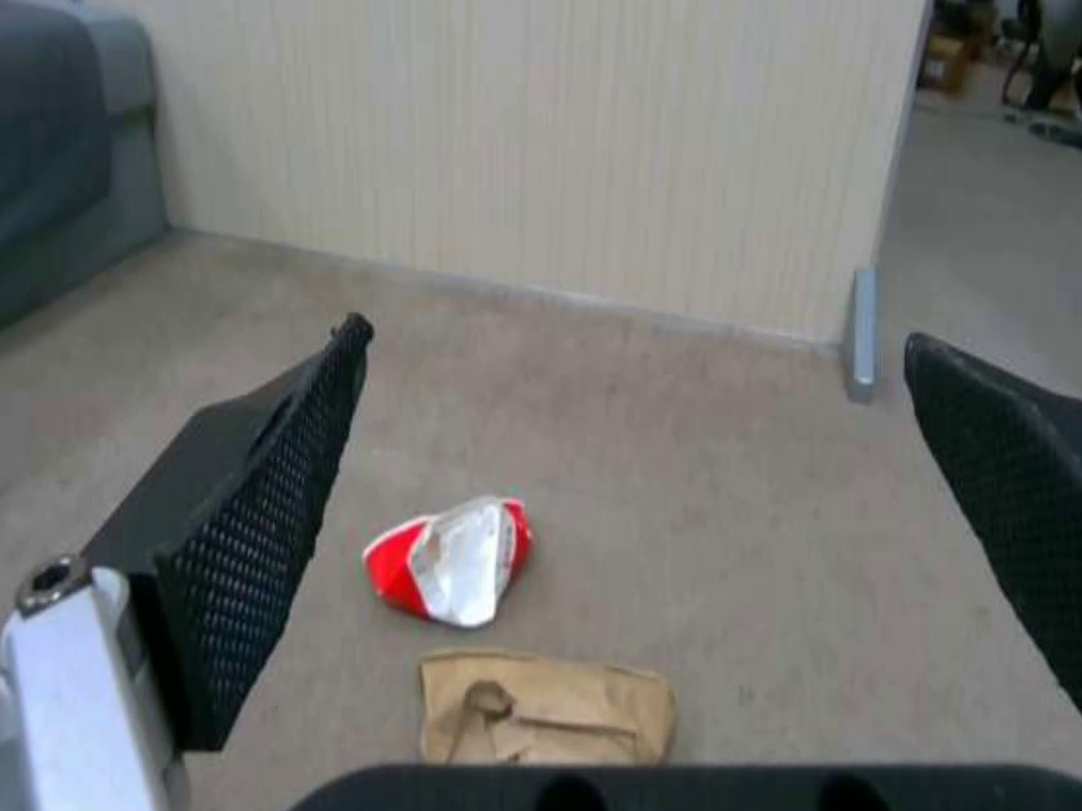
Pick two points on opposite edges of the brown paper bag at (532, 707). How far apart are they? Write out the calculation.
Actual span ≈ 19.0 cm
Endpoints: (425, 707), (674, 707)
Apparent span = 674 - 425 = 249 px
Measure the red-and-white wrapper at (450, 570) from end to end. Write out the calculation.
Actual span ≈ 14.7 cm
Endpoints: (378, 594), (530, 545)
Apparent span = √((530 - 378)² + (594 - 545)²) = 160 px
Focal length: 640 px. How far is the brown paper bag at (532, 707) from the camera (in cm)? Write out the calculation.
Distance = focal length · actual span / apparent span = 640 · 19.0 / 249 = 48.8 cm
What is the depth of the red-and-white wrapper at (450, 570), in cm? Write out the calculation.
Distance = focal length · actual span / apparent span = 640 · 14.7 / 160 = 58.8 cm
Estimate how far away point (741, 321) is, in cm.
108.2
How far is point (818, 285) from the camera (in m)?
1.05
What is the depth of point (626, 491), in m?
0.74
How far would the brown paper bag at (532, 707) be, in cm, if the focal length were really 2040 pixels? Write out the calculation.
Distance = focal length · actual span / apparent span = 2040 · 19.0 / 249 = 155.7 cm
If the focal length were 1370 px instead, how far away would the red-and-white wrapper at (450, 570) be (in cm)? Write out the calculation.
Distance = focal length · actual span / apparent span = 1370 · 14.7 / 160 = 125.9 cm
